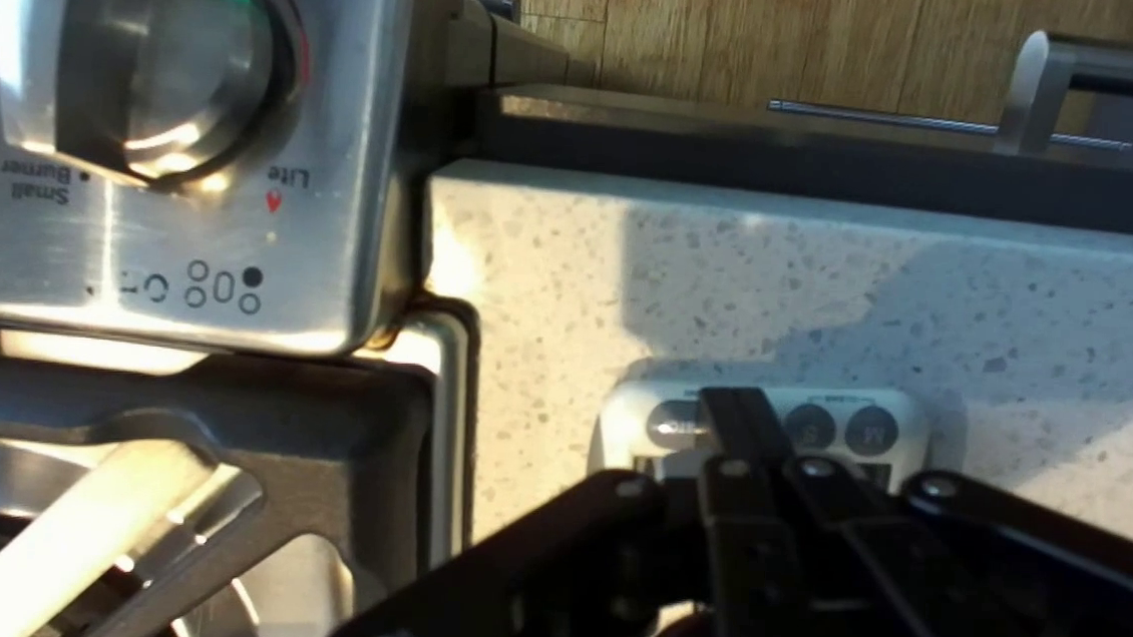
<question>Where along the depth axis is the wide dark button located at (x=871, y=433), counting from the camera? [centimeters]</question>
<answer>about 17.3 cm</answer>
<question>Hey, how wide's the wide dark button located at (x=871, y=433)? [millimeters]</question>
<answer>about 13 mm</answer>
